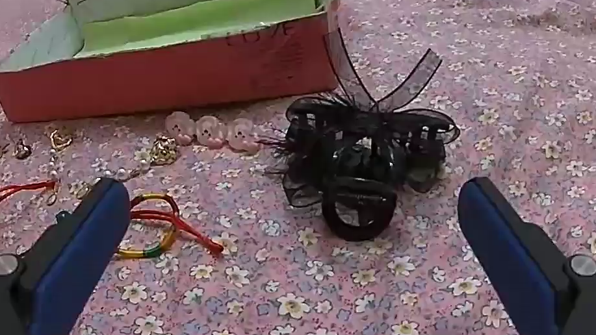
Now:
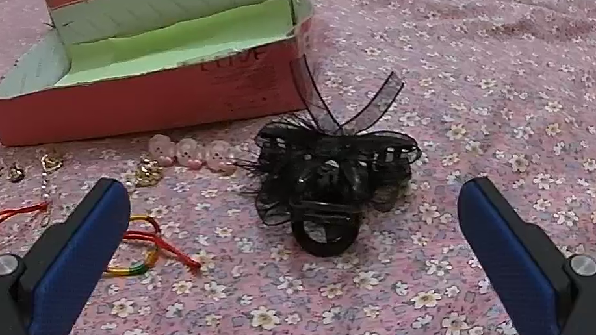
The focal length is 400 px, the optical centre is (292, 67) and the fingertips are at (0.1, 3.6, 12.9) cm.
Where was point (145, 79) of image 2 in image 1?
[166, 52]
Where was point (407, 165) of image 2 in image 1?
[441, 147]
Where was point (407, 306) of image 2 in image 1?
[446, 293]
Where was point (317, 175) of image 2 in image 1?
[347, 156]
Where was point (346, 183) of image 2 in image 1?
[379, 163]
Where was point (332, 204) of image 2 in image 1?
[370, 181]
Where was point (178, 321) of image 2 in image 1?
[196, 308]
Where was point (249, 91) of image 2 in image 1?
[275, 69]
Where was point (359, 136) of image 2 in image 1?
[395, 113]
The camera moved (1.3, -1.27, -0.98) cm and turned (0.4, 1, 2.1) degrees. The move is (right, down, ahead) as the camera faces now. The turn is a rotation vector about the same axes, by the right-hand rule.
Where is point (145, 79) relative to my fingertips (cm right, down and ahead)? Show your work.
Same point in image 1: (166, 52)
Lens distortion: too large to triangulate
Depth ≈ 25.3 cm
Right of the camera ≈ -9.8 cm
Down from the camera ≈ 0.8 cm
From the fingertips = (right, down, depth) - fingertips = (-9.8, 0.8, 25.3) - (0.1, 3.6, 12.9) = (-9.9, -2.8, 12.4) cm
Between the fingers? no
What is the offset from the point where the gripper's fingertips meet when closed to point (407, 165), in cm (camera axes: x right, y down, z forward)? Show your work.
Same point in image 1: (441, 147)
Lens distortion: too large to triangulate
Depth ≈ 19.4 cm
Right of the camera ≈ 5.9 cm
Down from the camera ≈ 5.0 cm
From the fingertips = (right, down, depth) - fingertips = (5.9, 5.0, 19.4) - (0.1, 3.6, 12.9) = (5.8, 1.4, 6.5) cm
Between the fingers? no
